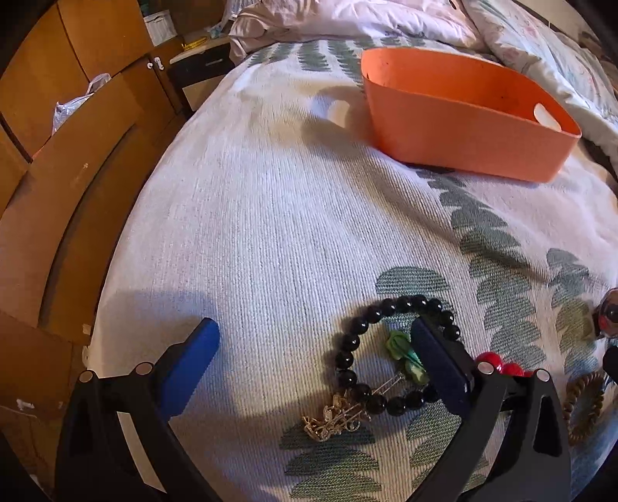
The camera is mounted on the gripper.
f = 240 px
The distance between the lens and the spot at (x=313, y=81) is 24.3 centimetres.
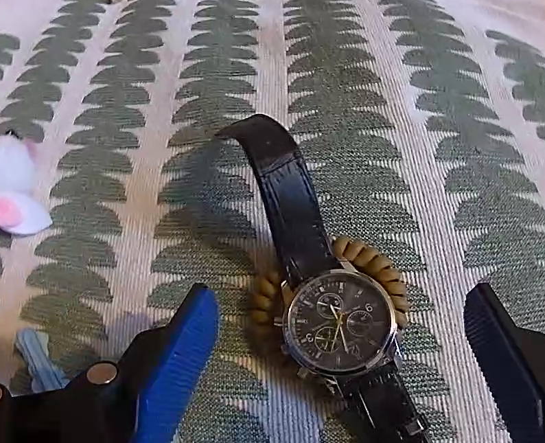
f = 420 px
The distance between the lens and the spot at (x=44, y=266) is 17.5 centimetres.
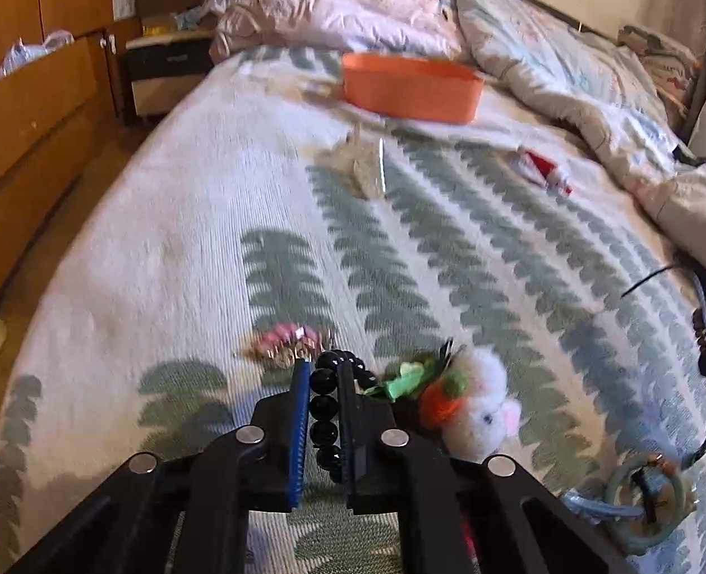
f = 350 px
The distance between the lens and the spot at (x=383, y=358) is 18.0 centimetres.
